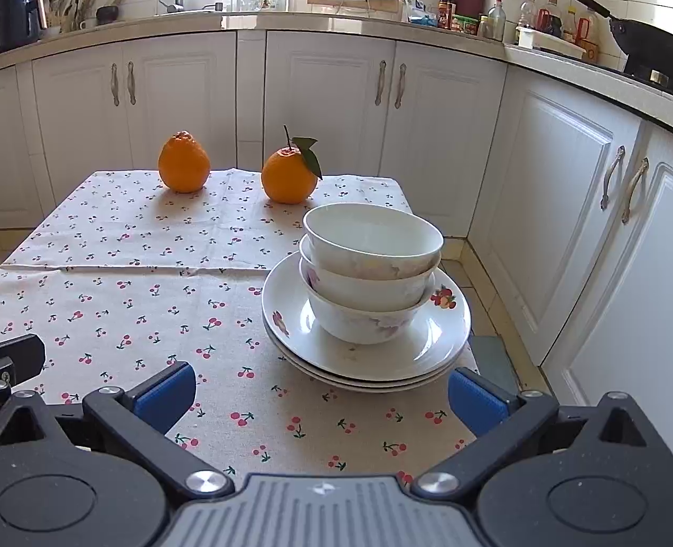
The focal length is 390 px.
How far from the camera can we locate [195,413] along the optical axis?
27.7 centimetres

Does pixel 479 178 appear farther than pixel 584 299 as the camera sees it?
Yes

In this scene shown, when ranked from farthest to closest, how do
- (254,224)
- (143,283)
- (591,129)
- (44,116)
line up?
(44,116)
(591,129)
(254,224)
(143,283)

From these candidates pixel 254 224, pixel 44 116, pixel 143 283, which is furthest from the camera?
pixel 44 116

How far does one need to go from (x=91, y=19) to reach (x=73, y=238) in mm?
1456

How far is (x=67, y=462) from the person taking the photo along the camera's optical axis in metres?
0.048

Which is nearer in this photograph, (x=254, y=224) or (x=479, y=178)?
(x=254, y=224)

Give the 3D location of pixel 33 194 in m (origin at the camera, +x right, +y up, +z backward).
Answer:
(-1.194, 0.319, -1.192)

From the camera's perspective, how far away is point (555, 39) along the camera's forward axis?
39.55 inches

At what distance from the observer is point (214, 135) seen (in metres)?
1.168

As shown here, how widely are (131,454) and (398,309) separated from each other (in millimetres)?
244

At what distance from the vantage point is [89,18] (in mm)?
1182

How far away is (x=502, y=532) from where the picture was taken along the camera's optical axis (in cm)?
3.9

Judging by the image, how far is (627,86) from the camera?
1.741 feet

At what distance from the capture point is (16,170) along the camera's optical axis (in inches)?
44.12

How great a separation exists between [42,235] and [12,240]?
1303 mm

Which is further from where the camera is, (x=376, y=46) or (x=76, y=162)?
(x=76, y=162)

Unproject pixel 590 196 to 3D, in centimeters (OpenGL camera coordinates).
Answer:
(57.1, 17.3, -74.0)

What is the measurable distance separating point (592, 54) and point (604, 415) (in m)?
1.682

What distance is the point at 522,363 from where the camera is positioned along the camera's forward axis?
1031 mm

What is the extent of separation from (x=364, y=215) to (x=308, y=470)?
8.38 inches

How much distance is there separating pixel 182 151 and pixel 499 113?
1.061 metres

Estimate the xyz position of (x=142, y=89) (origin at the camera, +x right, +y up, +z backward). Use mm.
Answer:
(-611, 587, -1042)
